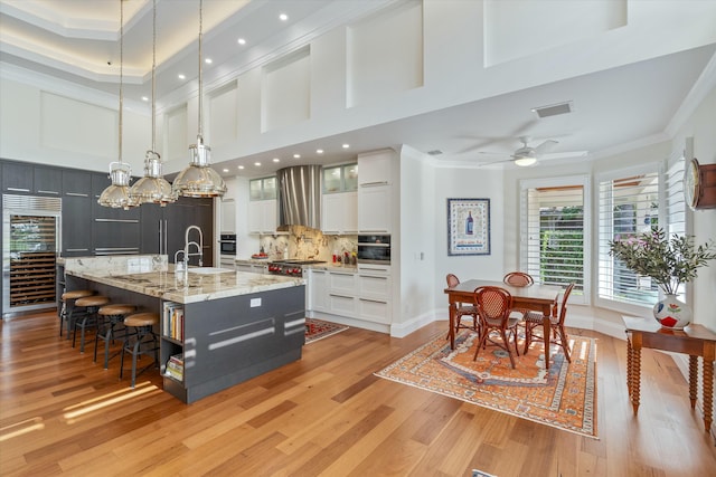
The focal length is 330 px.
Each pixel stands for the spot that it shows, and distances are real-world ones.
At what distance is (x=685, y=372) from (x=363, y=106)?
4.50m

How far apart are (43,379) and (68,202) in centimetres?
453

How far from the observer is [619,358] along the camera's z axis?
12.9ft

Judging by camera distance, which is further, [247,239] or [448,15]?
[247,239]

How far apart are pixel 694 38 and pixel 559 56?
0.82 metres

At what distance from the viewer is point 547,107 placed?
3365 millimetres

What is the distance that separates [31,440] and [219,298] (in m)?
1.50

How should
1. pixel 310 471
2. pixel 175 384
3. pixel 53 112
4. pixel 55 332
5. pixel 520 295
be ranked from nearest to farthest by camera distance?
1. pixel 310 471
2. pixel 175 384
3. pixel 520 295
4. pixel 55 332
5. pixel 53 112

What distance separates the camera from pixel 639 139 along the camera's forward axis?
14.6ft

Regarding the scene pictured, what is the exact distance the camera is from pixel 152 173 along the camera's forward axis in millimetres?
3906

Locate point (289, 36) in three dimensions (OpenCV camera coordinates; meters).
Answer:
(-0.97, -2.86, 4.72)

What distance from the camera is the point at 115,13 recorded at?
5.31 m

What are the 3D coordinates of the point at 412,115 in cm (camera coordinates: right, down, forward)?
(60, -135, 366)

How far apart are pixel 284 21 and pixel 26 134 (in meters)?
5.31

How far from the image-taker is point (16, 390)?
3.04 metres

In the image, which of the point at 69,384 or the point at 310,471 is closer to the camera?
the point at 310,471

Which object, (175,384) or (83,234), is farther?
(83,234)

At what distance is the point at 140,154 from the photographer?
7.47 m

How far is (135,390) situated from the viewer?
3092 millimetres

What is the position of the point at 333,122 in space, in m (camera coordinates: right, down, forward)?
(-0.32, -1.53, 4.38)

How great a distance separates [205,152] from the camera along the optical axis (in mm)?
3260

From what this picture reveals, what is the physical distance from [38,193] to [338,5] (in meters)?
6.31

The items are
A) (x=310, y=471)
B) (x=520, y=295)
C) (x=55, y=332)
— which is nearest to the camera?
(x=310, y=471)
